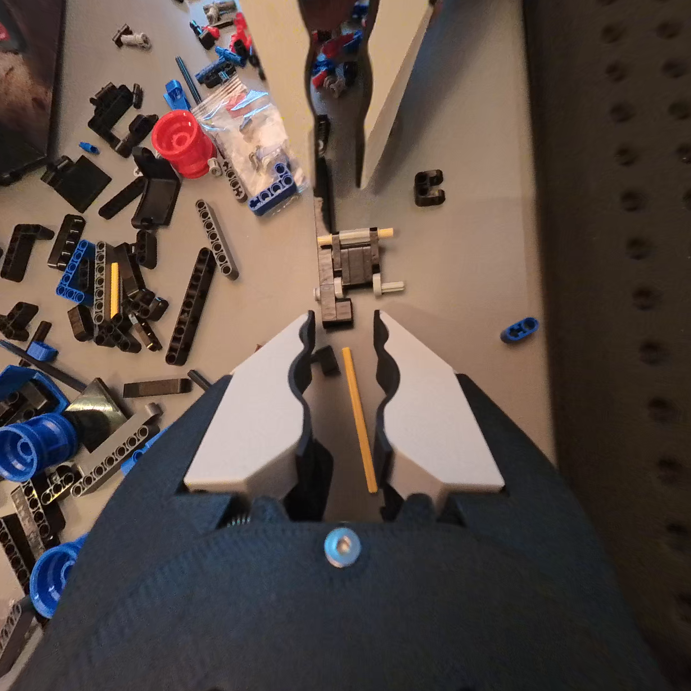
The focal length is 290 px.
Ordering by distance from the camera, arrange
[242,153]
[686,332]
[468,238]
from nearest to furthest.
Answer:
[686,332] < [468,238] < [242,153]

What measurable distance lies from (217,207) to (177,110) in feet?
0.194

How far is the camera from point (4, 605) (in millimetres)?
162

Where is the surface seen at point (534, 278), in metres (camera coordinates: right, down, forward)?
(0.095, -0.034, 0.146)

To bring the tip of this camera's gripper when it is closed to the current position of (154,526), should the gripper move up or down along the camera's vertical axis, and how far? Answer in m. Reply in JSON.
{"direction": "down", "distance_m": 0.050}

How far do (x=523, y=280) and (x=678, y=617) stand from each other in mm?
136

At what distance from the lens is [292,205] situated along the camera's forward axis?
0.176 m

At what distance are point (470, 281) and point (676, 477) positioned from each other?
0.354 feet

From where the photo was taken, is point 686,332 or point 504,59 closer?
point 686,332

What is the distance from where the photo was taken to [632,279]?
0.389 feet

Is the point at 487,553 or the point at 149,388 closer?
the point at 487,553

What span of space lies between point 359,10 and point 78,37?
22.8 centimetres

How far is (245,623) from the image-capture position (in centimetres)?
4.1

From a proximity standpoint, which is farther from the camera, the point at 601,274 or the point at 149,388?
the point at 149,388

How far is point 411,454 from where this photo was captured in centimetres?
6.8

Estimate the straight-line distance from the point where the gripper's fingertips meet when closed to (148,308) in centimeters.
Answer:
11.8

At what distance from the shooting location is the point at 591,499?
0.114 metres

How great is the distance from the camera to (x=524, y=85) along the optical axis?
6.45 inches

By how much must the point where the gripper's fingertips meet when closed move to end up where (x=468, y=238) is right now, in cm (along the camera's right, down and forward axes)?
(6.5, -4.1, 0.3)

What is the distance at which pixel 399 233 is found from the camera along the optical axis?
0.161 metres

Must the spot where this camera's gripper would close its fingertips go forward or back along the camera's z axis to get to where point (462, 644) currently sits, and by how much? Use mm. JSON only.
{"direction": "back", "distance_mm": 112}

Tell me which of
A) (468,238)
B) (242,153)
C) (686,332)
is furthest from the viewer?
(242,153)

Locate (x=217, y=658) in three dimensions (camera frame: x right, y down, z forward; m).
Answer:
(-0.017, 0.041, 0.038)

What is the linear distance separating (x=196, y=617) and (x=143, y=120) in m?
0.272

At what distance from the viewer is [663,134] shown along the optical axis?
0.126 metres

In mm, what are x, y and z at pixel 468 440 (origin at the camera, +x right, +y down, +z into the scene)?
(30, 24, 72)

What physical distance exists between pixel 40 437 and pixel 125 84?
250 millimetres
